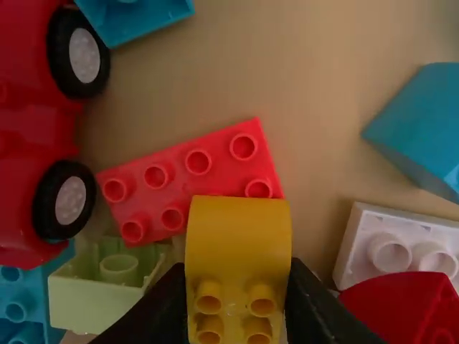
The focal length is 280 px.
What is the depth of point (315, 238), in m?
0.112
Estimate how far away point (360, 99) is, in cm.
10.0
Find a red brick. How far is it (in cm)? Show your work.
Location: (183, 180)
Endpoints: (112, 212), (271, 156)
Size in pixels = √((271 - 112)² + (212 - 156)²) = 169 px
Actual size ≈ 6.2 cm
Distance = focal length × actual size / size in pixels = 280 × 6.2 / 169 = 10.3 cm
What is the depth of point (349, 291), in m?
0.095
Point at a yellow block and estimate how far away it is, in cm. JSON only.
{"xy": [239, 232], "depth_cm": 8.4}
